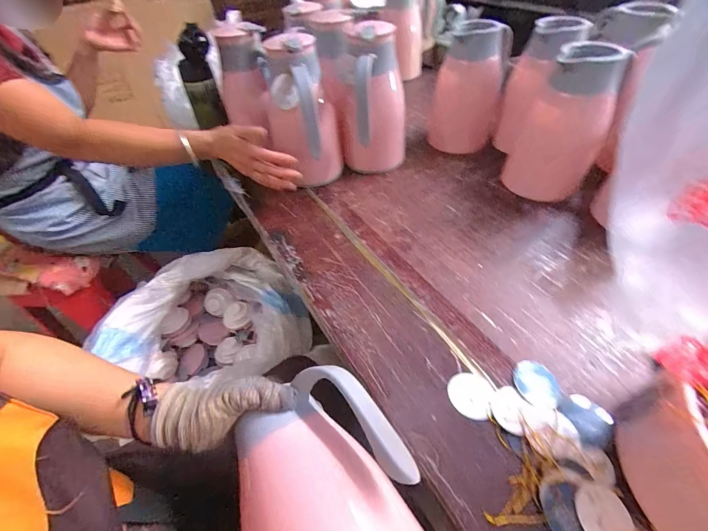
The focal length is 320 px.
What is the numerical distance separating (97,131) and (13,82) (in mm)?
122

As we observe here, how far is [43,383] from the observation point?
311 millimetres

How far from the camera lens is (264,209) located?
73.8cm

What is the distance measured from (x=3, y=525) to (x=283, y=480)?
0.177m

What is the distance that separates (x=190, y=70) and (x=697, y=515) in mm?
1123

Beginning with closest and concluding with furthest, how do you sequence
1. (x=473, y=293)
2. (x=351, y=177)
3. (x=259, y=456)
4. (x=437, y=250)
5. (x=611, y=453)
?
(x=259, y=456), (x=611, y=453), (x=473, y=293), (x=437, y=250), (x=351, y=177)

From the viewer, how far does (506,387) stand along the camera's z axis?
0.379 meters

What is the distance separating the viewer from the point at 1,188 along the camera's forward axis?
724mm

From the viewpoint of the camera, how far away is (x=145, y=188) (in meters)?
0.902

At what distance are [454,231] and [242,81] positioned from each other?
61.7cm

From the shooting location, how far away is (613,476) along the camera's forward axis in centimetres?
31.4

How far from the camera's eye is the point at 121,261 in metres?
1.025

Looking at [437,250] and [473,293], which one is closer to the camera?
[473,293]

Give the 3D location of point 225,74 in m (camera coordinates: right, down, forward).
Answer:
(-0.305, -0.456, 0.760)

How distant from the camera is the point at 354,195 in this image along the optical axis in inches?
25.53

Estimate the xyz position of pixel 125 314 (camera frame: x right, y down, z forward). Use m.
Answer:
(-0.494, 0.106, 0.691)

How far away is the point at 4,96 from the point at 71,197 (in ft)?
1.059

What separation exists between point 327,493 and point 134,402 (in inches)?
7.97

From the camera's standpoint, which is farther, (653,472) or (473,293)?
(473,293)

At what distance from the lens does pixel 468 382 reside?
0.387 m

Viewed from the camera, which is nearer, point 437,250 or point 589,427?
point 589,427

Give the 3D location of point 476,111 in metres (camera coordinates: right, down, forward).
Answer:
(0.283, -0.354, 0.732)

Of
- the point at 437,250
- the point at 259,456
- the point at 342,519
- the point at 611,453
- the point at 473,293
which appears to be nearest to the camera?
the point at 342,519
